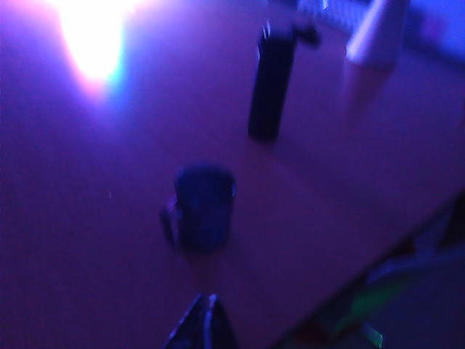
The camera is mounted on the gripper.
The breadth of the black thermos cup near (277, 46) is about 2.3 in.
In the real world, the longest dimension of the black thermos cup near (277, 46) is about 8.1 in.
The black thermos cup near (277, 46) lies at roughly 21.9 in from the camera.
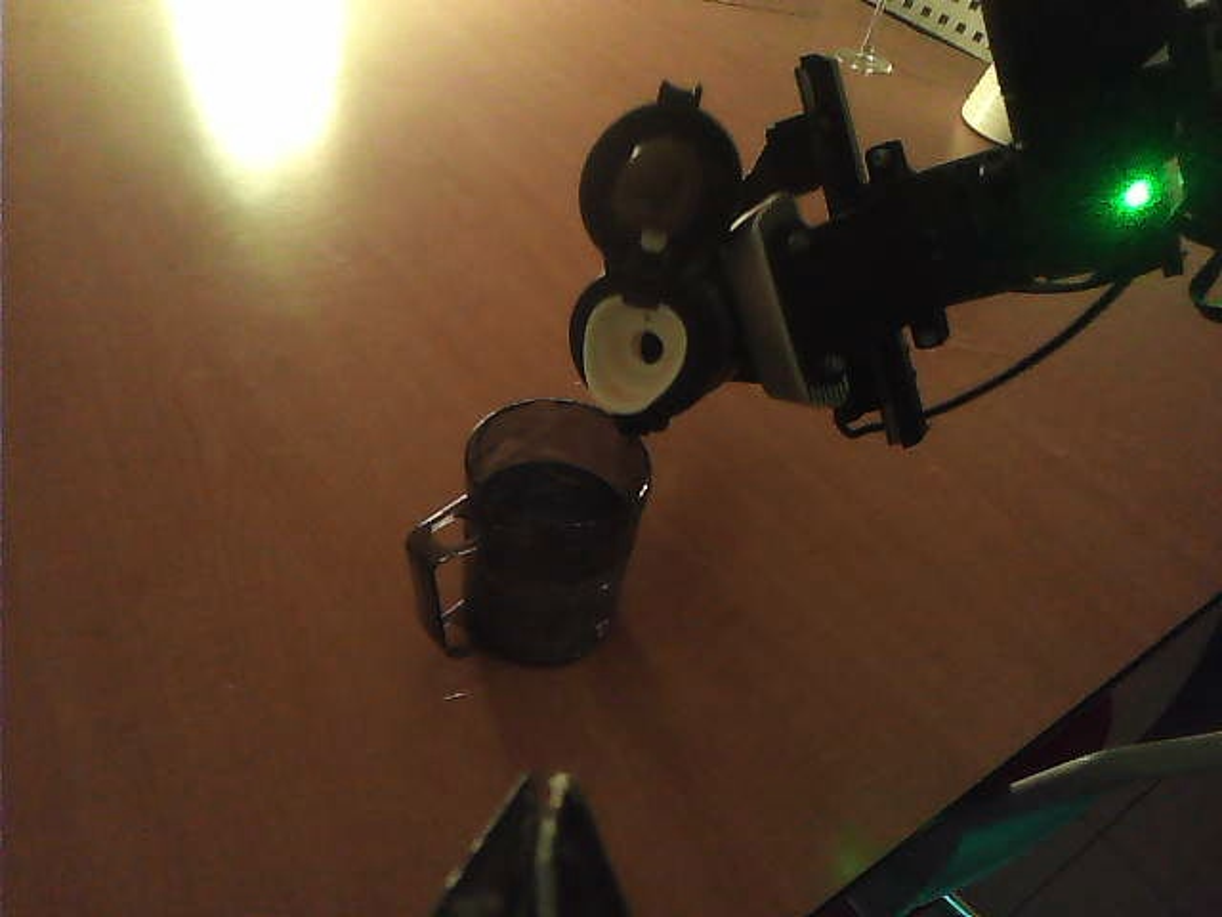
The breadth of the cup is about 3.2 in.
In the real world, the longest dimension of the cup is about 4.7 in.
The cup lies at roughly 13.8 in from the camera.
